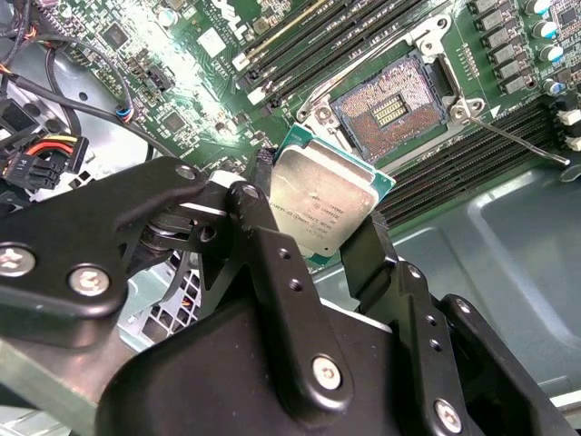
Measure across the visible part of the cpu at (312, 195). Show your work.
True span ≈ 4.2 cm
Opposite edges: (271, 170), (360, 224)
Span in the image = √((360 - 271)² + (224 - 170)²) = 104 px
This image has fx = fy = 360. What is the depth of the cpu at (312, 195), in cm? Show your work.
Distance = focal length × true span / span in the image = 360 × 4.2 / 104 = 14.5 cm
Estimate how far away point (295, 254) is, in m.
0.092
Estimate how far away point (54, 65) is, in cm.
23.5
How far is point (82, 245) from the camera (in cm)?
7.0
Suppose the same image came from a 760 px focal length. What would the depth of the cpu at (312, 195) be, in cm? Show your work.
Distance = focal length × true span / span in the image = 760 × 4.2 / 104 = 30.7 cm
